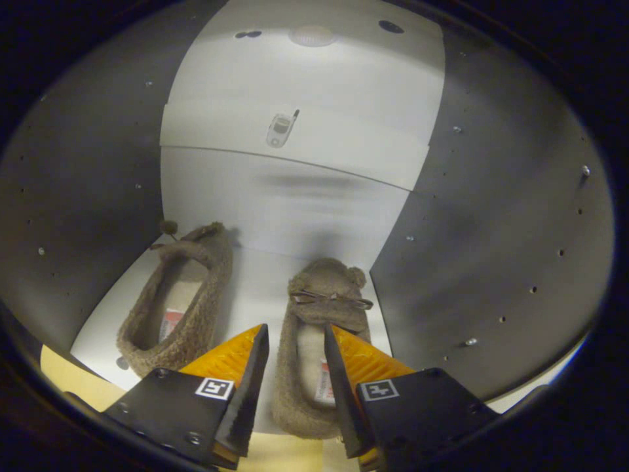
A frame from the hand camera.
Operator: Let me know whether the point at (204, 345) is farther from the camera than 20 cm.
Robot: No
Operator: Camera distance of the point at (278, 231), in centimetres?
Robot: About 29.4 cm from the camera.
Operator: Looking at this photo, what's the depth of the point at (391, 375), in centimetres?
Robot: 7.3 cm or so.
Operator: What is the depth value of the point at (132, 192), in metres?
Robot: The camera is 0.183 m from the point at (132, 192).
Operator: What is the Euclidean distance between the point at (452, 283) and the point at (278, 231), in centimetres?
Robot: Straight line: 22.5 cm.
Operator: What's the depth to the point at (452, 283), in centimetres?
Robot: I'd estimate 14.9 cm.
